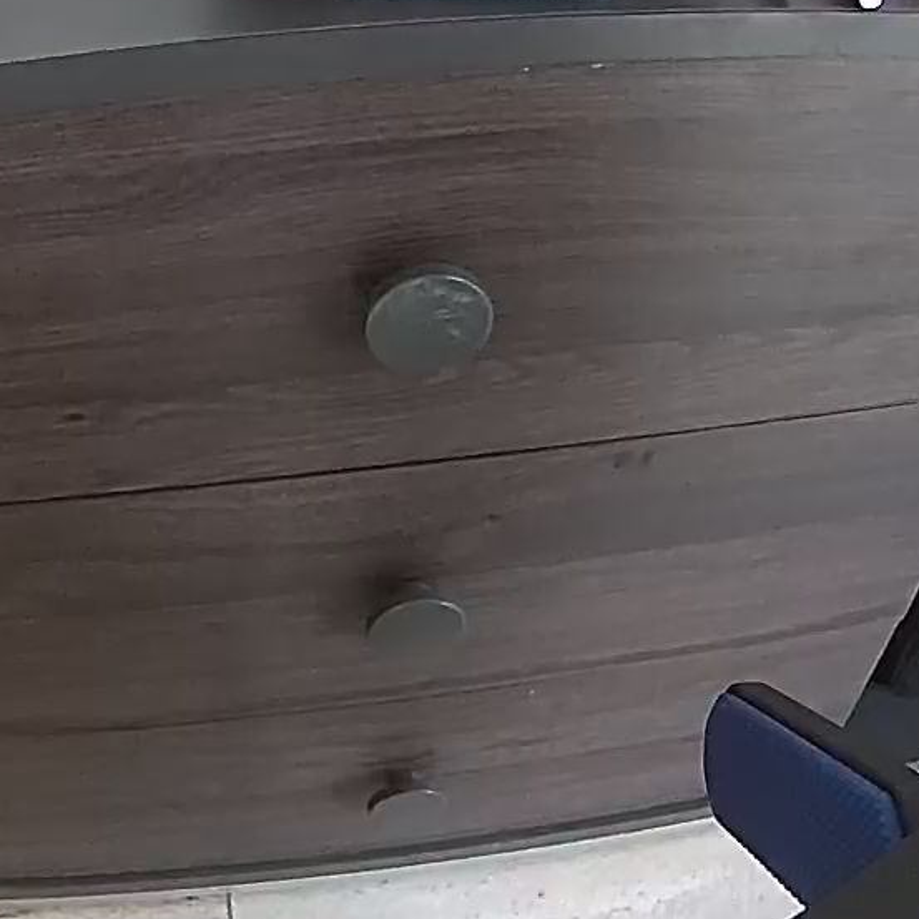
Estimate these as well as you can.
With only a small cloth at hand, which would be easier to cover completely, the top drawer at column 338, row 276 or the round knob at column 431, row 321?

the round knob

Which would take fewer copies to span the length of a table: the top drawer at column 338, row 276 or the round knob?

the top drawer

